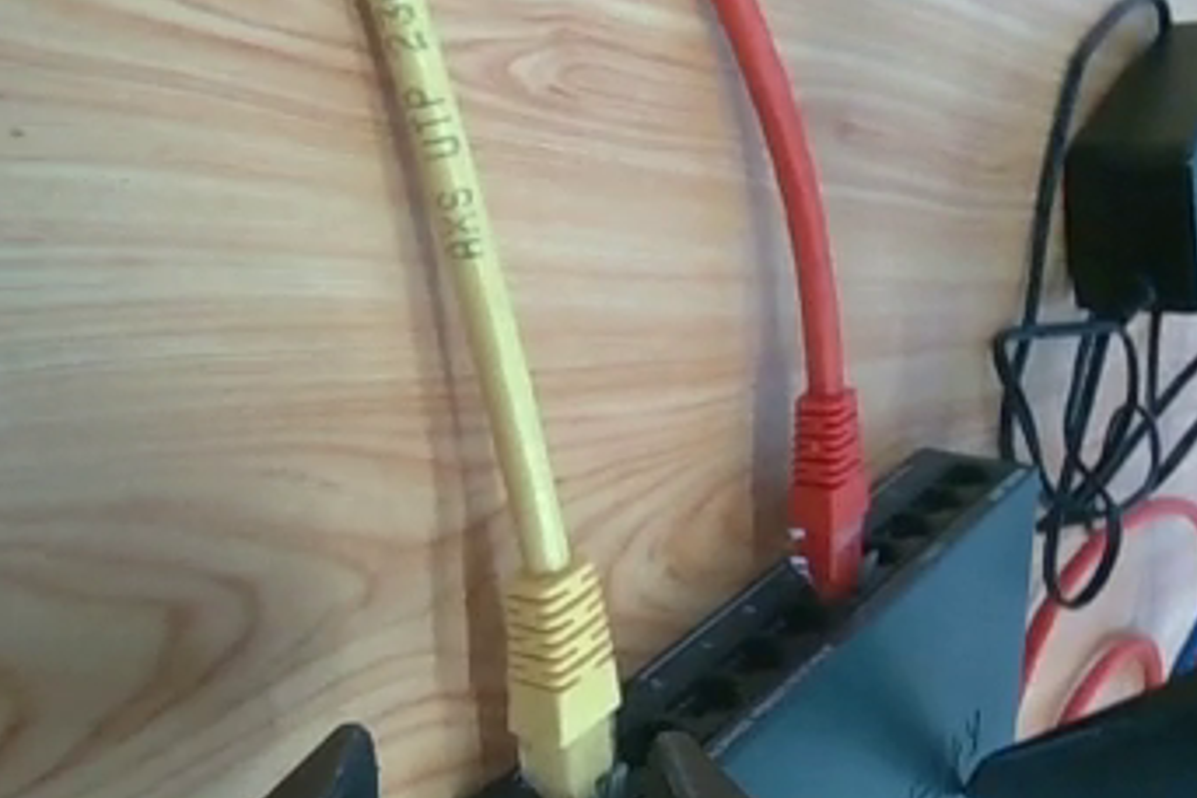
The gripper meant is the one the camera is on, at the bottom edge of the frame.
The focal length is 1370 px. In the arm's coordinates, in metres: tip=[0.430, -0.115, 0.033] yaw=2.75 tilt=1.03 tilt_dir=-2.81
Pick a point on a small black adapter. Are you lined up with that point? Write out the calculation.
Small black adapter: at (1174, 169)
Where the gripper would land if lowered straight down: (351, 718)
Offset right in the picture ≈ 0.239 m
Offset up in the picture ≈ 0.072 m
Picture right, in the arm's axes = (cos(yaw), sin(yaw)) = (cos(2.75), sin(2.75)) = (-0.924, 0.382)
Picture up, in the arm's axes = (-sin(yaw), cos(yaw)) = (-0.382, -0.924)
Move = offset right × picture right + offset up × picture up = 0.239 × (-0.924, 0.382) + 0.072 × (-0.382, -0.924) = (-0.248, 0.025) m
New position = tip + move = (0.430, -0.115) + (-0.248, 0.025) = (0.182, -0.090) m
Distance to move = √((-0.248)² + 0.025²) = 0.249 m
Lined up (within 0.02 m)? 0.249 ≥ 0.02, so no
